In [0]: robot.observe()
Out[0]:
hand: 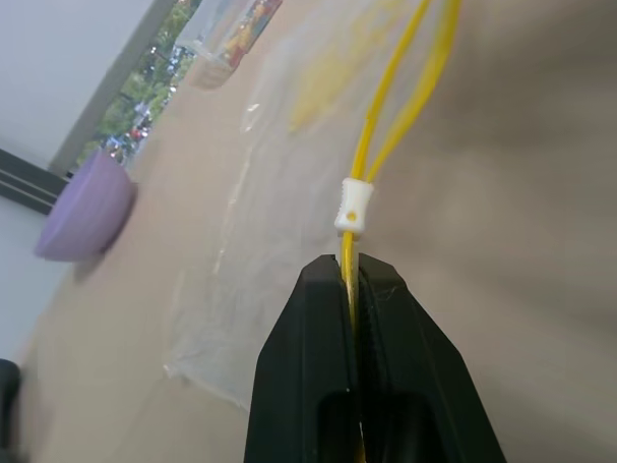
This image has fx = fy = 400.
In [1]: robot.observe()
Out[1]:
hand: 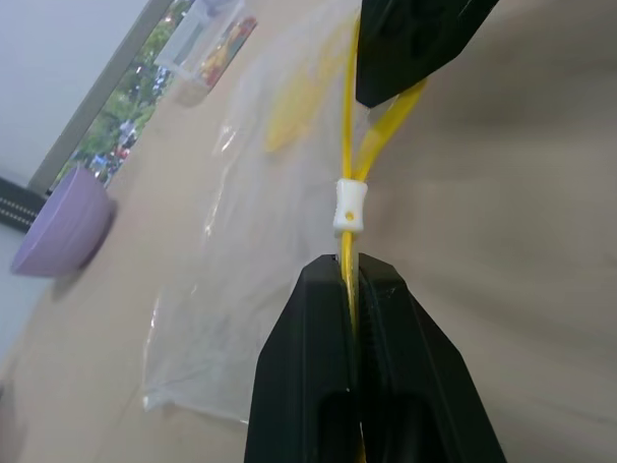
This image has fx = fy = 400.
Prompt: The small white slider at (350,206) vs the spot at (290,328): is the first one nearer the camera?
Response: No.

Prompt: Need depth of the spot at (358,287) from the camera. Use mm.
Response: 84

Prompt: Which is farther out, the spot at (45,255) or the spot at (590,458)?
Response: spot at (45,255)

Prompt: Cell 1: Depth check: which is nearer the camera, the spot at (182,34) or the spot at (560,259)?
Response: spot at (560,259)

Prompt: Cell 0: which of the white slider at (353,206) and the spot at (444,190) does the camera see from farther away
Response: spot at (444,190)

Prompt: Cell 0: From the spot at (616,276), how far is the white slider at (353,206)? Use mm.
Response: 58

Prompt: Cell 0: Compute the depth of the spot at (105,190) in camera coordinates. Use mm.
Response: 366

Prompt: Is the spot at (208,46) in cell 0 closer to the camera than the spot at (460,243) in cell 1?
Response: No.

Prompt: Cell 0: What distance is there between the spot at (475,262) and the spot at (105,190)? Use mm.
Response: 352

